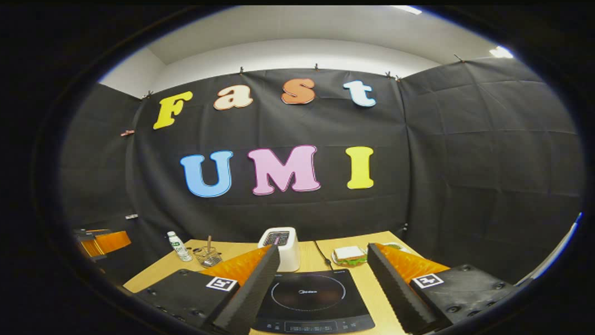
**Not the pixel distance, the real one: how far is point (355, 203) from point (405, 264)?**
904 millimeters

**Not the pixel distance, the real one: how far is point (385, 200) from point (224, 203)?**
1001 millimeters

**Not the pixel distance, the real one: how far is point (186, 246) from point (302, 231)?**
784 millimeters

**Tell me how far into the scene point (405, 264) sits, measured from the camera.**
76 millimeters

